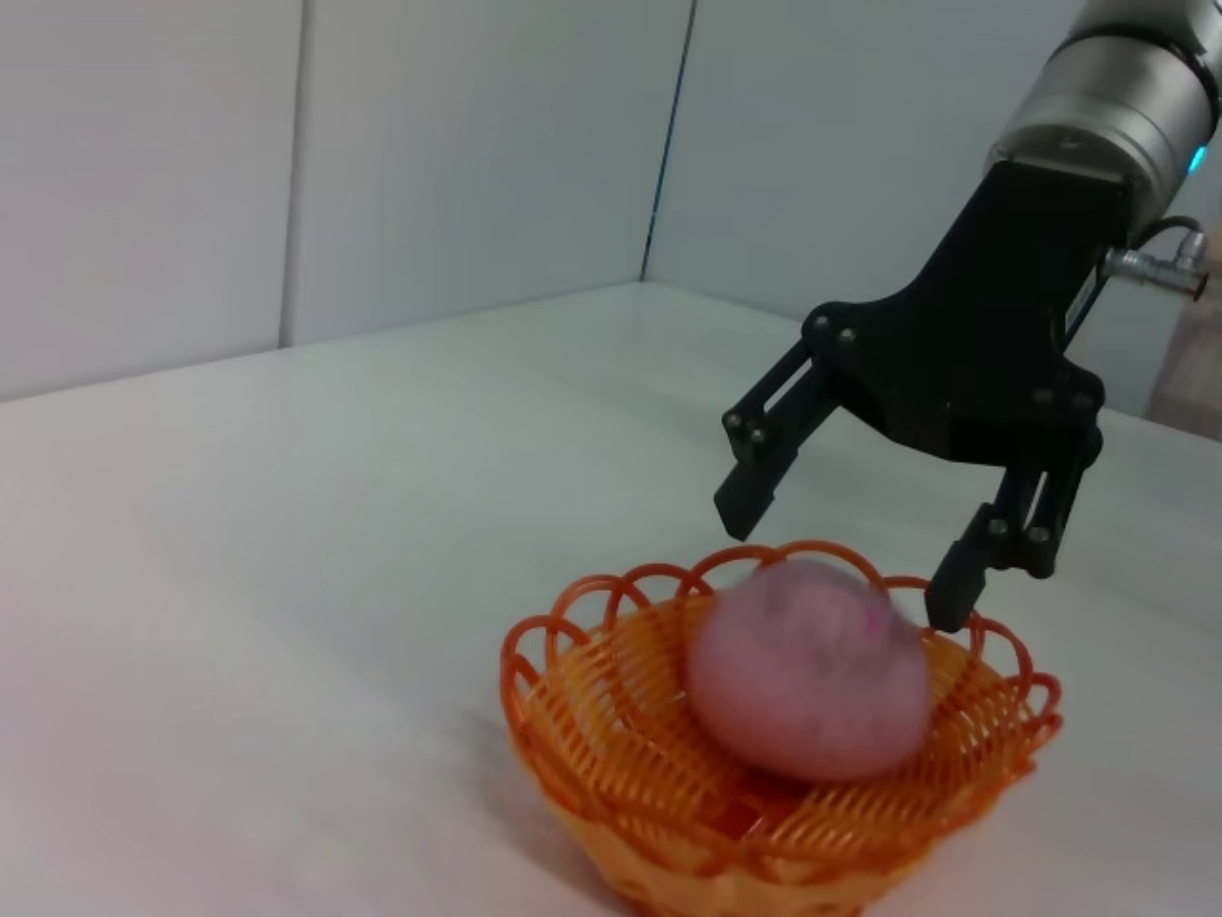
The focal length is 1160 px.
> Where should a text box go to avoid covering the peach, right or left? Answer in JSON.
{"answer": "left"}
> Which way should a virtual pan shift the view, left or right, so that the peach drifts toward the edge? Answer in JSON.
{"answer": "left"}
